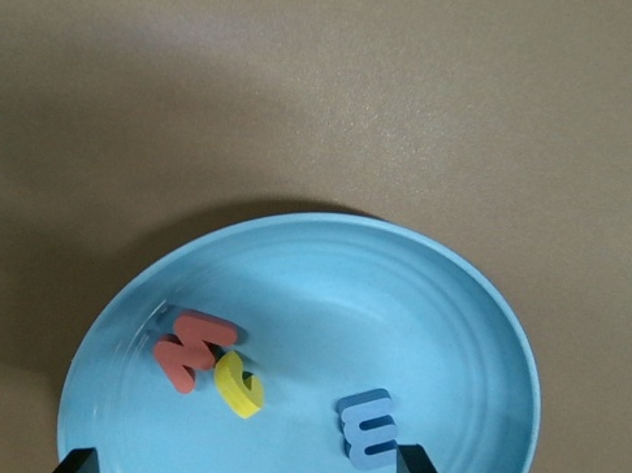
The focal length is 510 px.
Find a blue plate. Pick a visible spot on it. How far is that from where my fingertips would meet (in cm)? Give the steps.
Where the fingertips would meet: pixel (249, 452), depth ≈ 16.4 cm
Blue plate: pixel (350, 306), depth ≈ 20.8 cm
Forward = object depth − fingertip depth = 20.8 − 16.4 = 4.4 cm
Right of the fingertips ≈ 3.9 cm
Down from the fingertips ≈ -4.5 cm
Straight-line distance = √(forward² + right² + down²) = √(4.4² + 3.9² + (-4.5)²) = 7.4 cm
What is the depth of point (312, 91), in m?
0.185
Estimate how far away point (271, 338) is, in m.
0.209
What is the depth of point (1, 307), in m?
0.200
